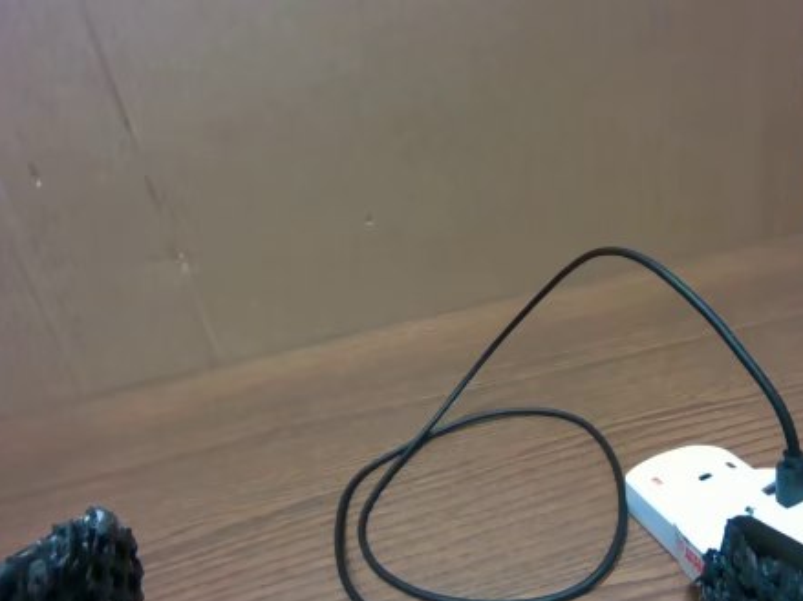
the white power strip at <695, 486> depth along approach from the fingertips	17.7 cm
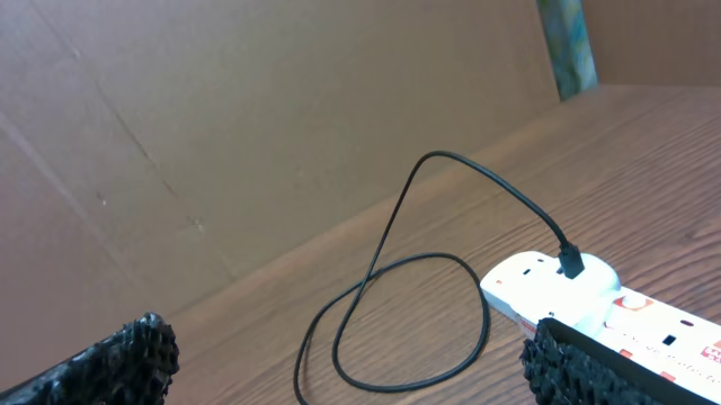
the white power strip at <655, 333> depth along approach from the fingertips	10.0 cm
